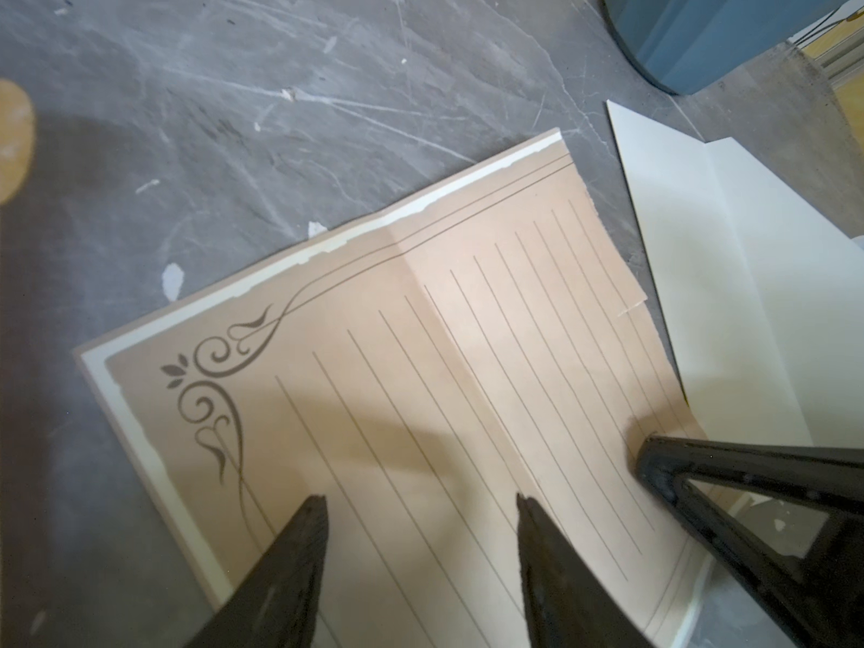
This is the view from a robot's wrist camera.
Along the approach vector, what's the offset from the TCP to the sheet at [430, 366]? Close to 42mm.
